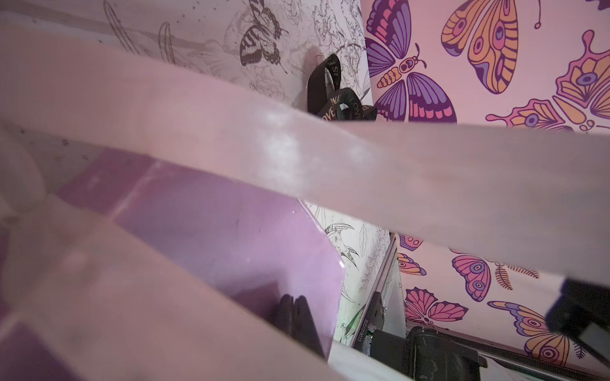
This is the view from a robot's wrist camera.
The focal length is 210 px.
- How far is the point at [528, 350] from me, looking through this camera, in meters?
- 0.507 m
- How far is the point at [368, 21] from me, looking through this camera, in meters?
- 0.499 m
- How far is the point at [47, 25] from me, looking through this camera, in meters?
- 0.094 m
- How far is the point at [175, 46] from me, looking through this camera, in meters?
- 0.140 m
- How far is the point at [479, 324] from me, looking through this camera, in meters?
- 0.551 m
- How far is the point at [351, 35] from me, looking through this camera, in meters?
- 0.406 m
